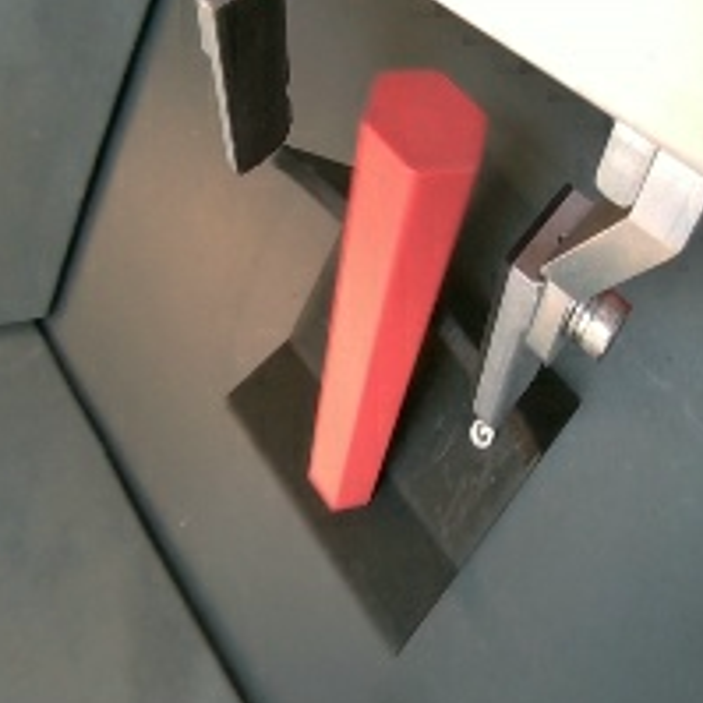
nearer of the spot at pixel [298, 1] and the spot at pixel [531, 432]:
the spot at pixel [531, 432]
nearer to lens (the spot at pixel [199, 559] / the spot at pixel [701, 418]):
the spot at pixel [701, 418]
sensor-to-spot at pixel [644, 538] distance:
215 millimeters
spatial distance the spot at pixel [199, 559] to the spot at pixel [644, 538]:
248 millimeters
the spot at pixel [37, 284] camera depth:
385 millimeters
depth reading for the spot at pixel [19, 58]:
324 millimeters
